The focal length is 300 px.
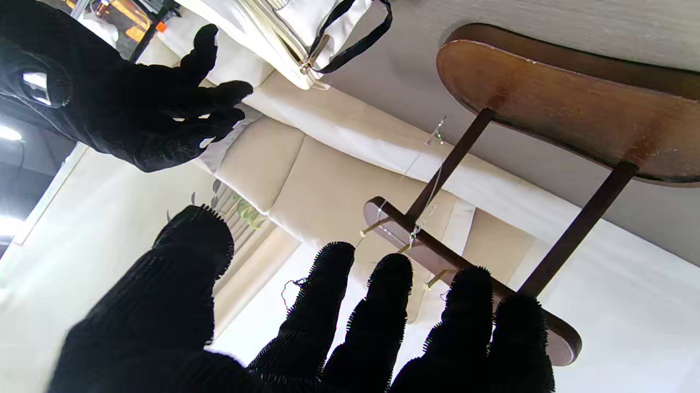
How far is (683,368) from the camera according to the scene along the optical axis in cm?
35.5

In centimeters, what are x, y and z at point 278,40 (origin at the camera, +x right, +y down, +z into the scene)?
(-5.1, -13.4, 23.7)

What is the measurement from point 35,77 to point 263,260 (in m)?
0.513

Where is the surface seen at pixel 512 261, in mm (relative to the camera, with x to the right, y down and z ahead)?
(258, 80, 454)

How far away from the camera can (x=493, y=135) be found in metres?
0.401

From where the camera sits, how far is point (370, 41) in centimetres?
28.5

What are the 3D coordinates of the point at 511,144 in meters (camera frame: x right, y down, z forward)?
(0.221, -0.084, 0.390)

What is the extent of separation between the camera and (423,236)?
31.5cm

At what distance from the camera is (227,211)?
2.431ft

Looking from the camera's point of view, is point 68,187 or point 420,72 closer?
point 420,72

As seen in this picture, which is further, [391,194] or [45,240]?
[45,240]

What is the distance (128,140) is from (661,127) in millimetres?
355

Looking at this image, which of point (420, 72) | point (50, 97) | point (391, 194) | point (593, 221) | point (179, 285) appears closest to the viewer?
point (179, 285)

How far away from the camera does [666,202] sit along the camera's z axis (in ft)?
0.933

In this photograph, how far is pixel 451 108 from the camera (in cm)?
41.1

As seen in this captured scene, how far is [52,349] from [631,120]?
49.76 inches

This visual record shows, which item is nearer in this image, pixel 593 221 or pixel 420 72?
pixel 593 221

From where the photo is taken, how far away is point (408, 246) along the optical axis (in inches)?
13.08

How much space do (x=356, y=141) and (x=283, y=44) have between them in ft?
1.179

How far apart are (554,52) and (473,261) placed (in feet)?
1.085

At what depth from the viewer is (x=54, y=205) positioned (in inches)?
32.53

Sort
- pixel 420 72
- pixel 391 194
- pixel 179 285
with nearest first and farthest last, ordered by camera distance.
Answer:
pixel 179 285 < pixel 420 72 < pixel 391 194

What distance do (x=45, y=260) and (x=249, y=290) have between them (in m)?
0.663
